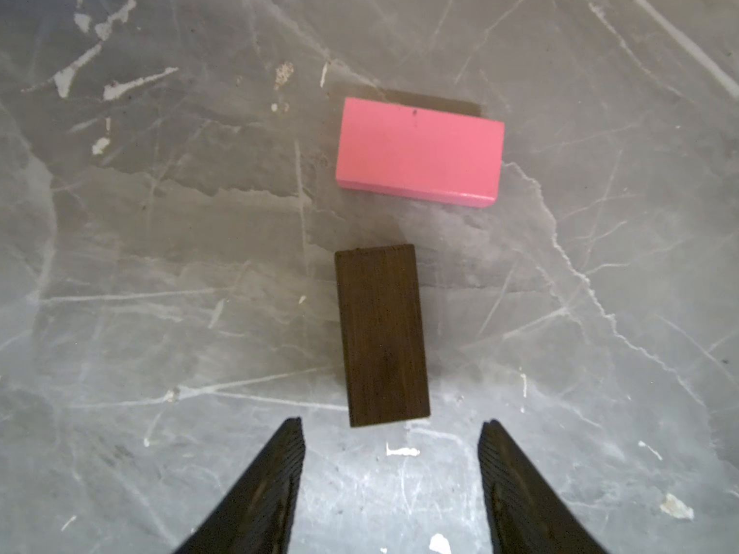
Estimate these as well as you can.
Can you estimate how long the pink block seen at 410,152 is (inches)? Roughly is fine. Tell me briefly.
Roughly 2 inches.

